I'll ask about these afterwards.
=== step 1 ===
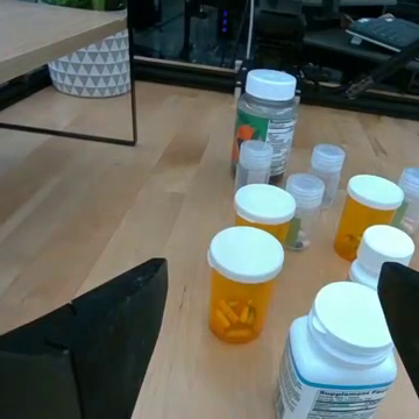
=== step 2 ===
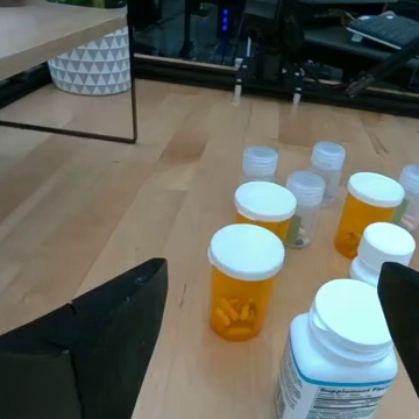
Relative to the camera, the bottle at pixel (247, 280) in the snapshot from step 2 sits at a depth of 23 centimetres.
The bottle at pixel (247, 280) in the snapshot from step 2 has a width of 4 centimetres.
